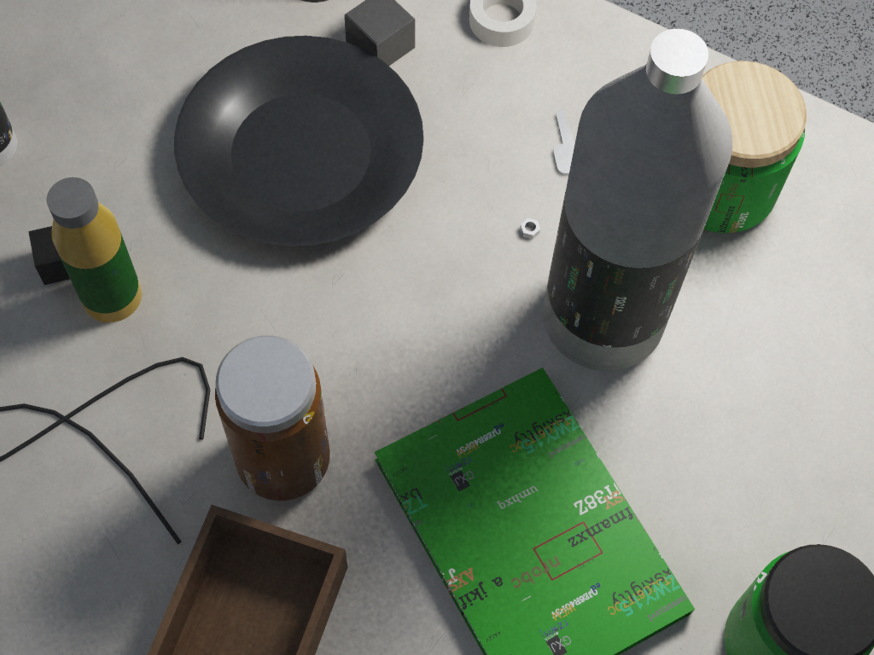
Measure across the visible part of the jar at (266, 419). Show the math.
Physical span: about 6.1 cm
Opposite edges: (226, 433), (321, 402)
Span in pixels = sqrt((321 - 226)^2 + (433 - 402)^2) = 100 px
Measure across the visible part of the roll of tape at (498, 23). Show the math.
Physical span: about 5.0 cm
Opposite edges: (469, 23), (533, 23)
Span in pixels = 533 - 469 = 64 px
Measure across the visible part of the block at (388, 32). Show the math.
Physical span: about 5.3 cm
Opposite edges: (346, 32), (414, 32)
Span in pixels = 414 - 346 = 68 px
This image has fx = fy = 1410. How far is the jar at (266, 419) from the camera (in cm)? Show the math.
Distance from the camera = focal length * physical span / span in pixels = 1410 * 6.1 / 100 = 86.0 cm
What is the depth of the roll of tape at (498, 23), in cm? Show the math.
Distance from the camera = focal length * physical span / span in pixels = 1410 * 5.0 / 64 = 110.2 cm
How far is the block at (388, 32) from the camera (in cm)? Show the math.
Distance from the camera = focal length * physical span / span in pixels = 1410 * 5.3 / 68 = 109.9 cm
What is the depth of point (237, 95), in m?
1.075
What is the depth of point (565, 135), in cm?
107.4
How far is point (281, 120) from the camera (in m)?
1.074
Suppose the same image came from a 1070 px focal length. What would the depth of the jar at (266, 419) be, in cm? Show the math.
Distance from the camera = focal length * physical span / span in pixels = 1070 * 6.1 / 100 = 65.3 cm
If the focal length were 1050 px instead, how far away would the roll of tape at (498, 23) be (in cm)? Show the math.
Distance from the camera = focal length * physical span / span in pixels = 1050 * 5.0 / 64 = 82.0 cm
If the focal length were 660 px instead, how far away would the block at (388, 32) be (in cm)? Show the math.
Distance from the camera = focal length * physical span / span in pixels = 660 * 5.3 / 68 = 51.4 cm
